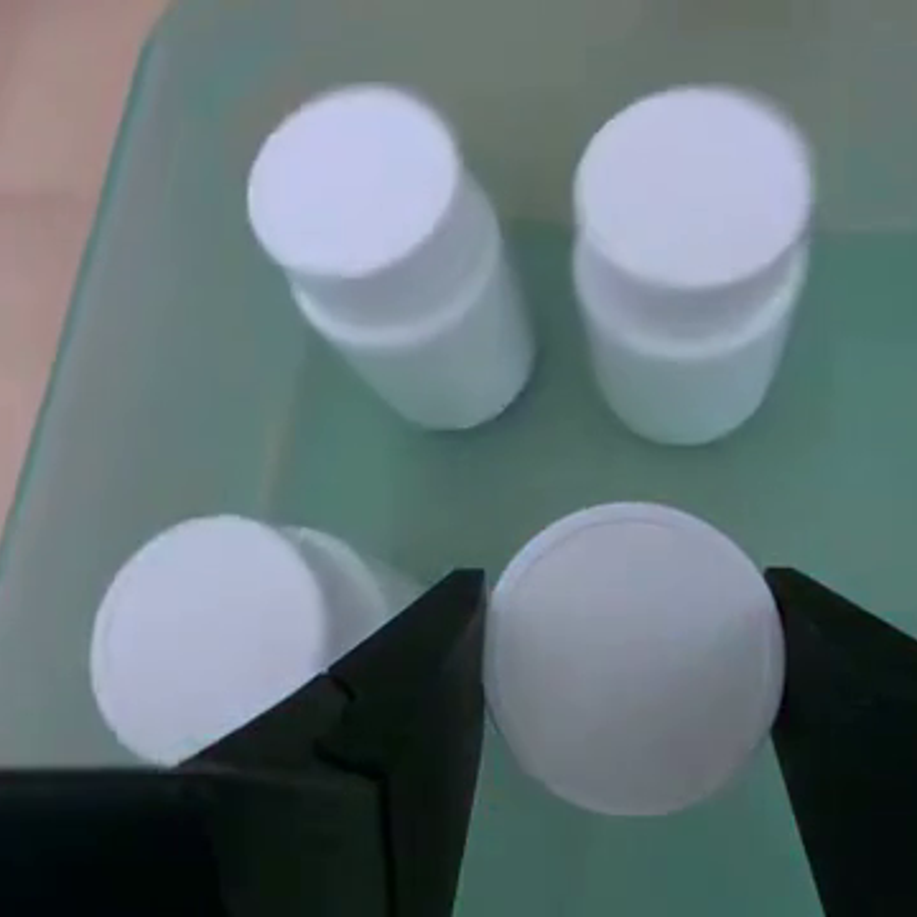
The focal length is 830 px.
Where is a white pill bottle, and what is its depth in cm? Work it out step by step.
Pixel: (627, 648)
Edges: (636, 505), (636, 816)
Size in the image = 816 - 505 = 311 px
Physical size ≈ 3.5 cm
Distance from the camera = focal length × physical size / size in the image = 830 × 3.5 / 311 = 9.3 cm
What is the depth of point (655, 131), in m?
0.124
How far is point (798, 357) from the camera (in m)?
0.185
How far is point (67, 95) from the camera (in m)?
0.243
